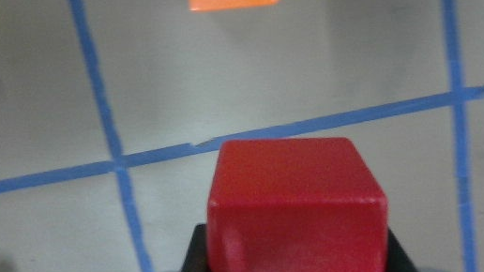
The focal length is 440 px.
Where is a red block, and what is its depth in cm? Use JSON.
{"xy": [296, 222], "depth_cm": 11.7}
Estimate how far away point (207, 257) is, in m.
0.13
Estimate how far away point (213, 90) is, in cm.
30.2
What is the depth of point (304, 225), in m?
0.12
